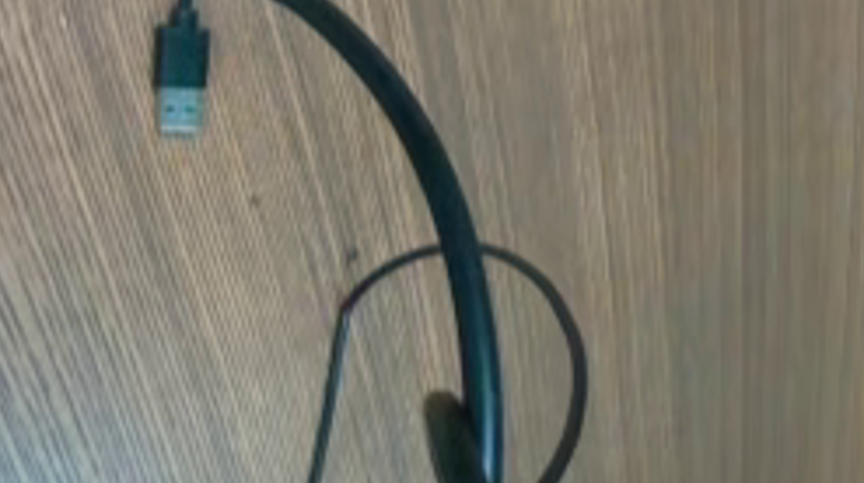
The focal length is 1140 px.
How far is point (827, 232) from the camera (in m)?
0.505
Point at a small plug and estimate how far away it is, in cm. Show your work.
Pixel: (180, 40)
Edge pixels: (181, 8), (181, 134)
Span in pixels = 134 - 8 = 126 px
True span ~ 3.6 cm
Depth = focal length * true span / span in pixels = 1140 * 3.6 / 126 = 32.6 cm
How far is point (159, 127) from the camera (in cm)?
33.0
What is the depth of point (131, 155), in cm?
32.8
